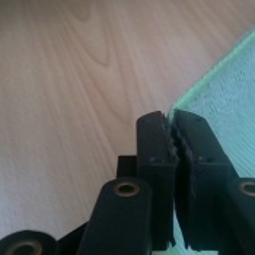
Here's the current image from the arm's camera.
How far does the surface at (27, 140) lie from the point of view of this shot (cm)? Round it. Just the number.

17

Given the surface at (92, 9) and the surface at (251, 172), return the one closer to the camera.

surface at (251, 172)

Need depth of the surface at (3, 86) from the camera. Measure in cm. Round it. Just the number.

19

